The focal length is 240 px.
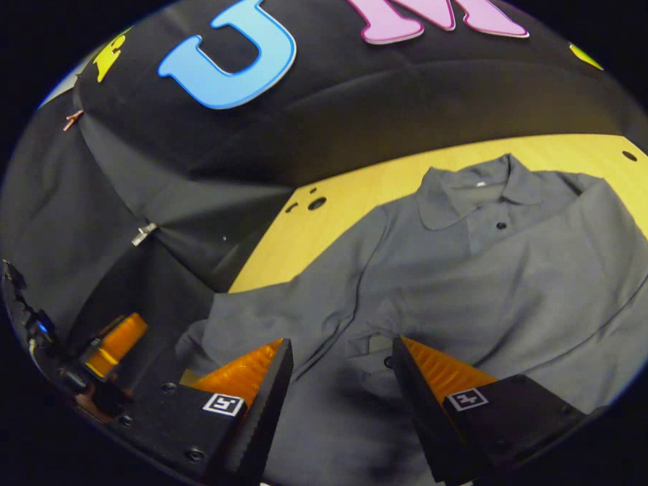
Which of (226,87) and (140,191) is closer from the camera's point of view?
(226,87)

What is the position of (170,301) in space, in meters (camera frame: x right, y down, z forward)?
(-0.538, 0.229, 0.654)

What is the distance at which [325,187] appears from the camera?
60.1cm

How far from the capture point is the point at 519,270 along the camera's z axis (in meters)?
0.188

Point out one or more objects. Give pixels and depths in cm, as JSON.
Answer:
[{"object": "collar", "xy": [477, 188], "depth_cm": 31.5}]

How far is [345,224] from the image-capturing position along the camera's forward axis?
1.442 feet

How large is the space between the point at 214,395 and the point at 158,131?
674 millimetres

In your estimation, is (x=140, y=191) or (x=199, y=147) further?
(x=199, y=147)

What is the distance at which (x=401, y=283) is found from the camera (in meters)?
0.272

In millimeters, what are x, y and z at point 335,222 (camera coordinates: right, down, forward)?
(22, -47, 464)

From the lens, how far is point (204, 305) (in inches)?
29.14

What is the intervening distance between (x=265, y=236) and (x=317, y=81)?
44.2 centimetres

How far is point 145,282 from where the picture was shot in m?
0.572

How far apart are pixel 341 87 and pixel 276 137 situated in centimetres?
20.9

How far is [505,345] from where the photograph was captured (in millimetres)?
142

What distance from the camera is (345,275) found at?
1.079 feet

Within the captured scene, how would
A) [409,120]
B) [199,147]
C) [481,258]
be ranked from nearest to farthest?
[481,258]
[409,120]
[199,147]

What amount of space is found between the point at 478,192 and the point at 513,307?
9.02 inches
